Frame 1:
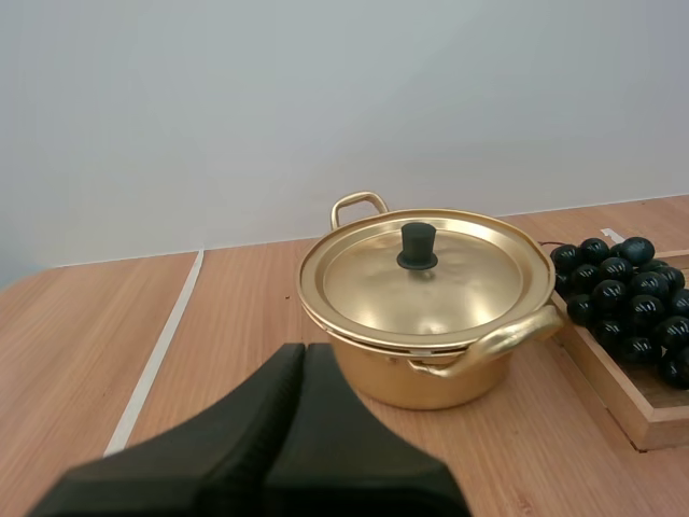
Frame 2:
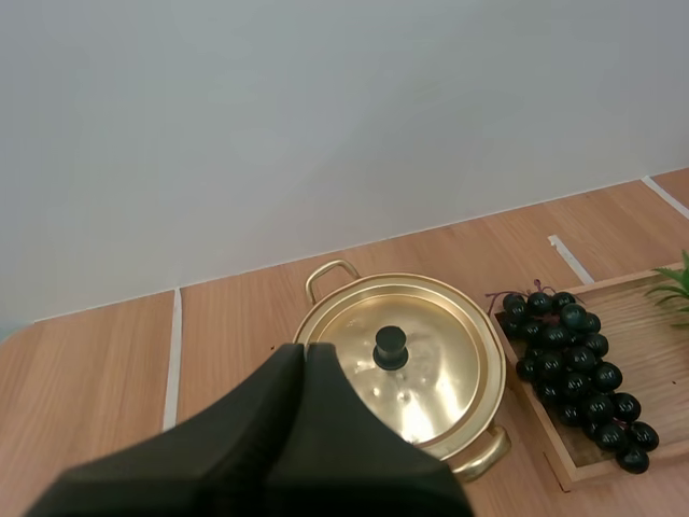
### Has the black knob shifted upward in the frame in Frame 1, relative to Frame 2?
yes

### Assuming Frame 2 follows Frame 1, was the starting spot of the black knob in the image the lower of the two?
no

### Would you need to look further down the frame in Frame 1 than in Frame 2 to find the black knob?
no

